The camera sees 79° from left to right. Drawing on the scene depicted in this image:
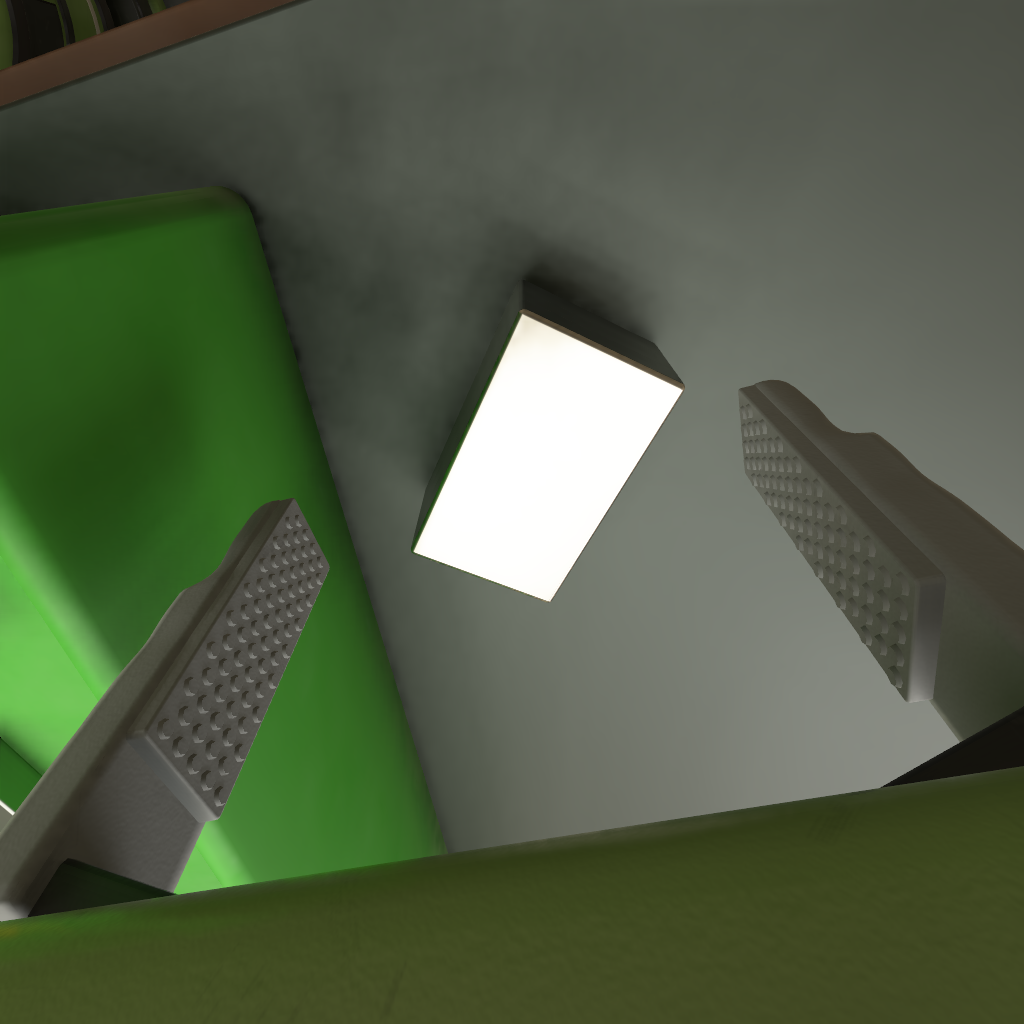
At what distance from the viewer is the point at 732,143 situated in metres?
0.206

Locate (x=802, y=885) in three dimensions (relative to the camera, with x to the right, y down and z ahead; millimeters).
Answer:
(18, 23, 38)

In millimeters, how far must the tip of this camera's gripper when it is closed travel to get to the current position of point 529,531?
82

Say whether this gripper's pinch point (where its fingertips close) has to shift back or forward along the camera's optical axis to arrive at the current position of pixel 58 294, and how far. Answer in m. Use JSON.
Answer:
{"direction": "back", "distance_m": 0.025}

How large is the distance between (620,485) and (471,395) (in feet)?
0.214

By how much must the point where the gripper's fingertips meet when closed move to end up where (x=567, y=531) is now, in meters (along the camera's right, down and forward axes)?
(0.019, 0.013, 0.081)

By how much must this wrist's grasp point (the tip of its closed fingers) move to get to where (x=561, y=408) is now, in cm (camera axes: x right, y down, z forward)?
(1.5, -2.8, 5.6)

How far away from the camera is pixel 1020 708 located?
61 mm

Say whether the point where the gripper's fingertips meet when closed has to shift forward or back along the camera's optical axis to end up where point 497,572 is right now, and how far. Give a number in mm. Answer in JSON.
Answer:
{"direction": "forward", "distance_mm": 90}

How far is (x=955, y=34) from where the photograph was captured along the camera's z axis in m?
0.191

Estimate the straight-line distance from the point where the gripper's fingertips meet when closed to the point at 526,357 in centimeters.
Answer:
6.3

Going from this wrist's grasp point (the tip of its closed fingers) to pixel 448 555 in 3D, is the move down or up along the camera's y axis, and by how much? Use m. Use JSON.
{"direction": "down", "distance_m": 0.023}

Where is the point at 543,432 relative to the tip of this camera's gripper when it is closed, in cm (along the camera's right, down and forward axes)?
(0.9, -2.1, 6.0)

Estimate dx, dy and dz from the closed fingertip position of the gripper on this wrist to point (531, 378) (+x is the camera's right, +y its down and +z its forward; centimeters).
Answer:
(0.5, -3.7, 5.1)

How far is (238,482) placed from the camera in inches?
7.26

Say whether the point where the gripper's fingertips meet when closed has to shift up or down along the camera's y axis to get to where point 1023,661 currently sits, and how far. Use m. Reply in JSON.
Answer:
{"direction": "down", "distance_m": 0.021}

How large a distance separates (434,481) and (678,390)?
3.91 inches

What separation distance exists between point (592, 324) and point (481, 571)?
9.9cm

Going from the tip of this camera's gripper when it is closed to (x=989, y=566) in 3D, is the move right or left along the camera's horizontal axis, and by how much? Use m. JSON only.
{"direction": "right", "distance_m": 0.055}

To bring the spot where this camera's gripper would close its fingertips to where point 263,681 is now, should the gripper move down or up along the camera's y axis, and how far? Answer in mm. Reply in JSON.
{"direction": "down", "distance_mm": 39}
